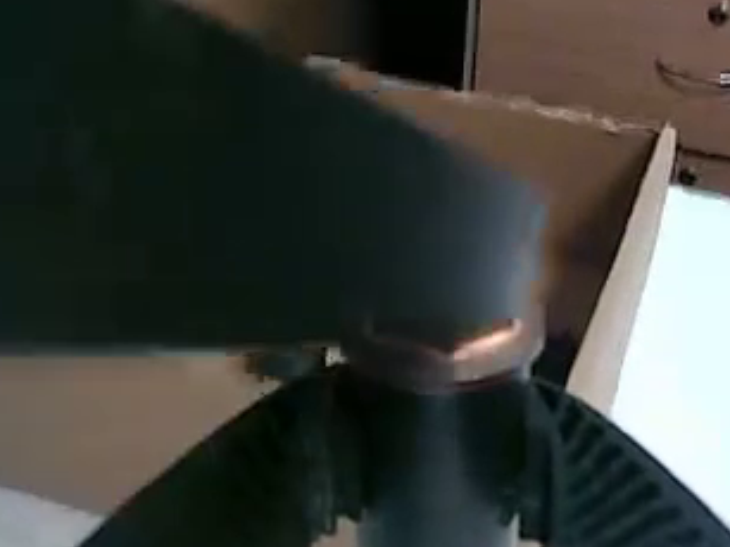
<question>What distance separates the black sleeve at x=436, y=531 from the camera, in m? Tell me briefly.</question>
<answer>Roughly 0.123m from the viewpoint.</answer>
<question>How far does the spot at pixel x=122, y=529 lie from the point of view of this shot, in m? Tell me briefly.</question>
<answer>Maybe 0.103m.</answer>
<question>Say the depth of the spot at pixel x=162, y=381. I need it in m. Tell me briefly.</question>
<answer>Roughly 0.218m.</answer>
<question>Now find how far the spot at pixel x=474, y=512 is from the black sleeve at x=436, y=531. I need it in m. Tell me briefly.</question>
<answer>Approximately 0.005m.</answer>
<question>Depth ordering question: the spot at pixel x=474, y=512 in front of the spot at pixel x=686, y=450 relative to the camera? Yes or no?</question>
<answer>Yes.</answer>
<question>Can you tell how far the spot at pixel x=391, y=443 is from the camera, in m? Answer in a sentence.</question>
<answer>That's 0.119m.</answer>
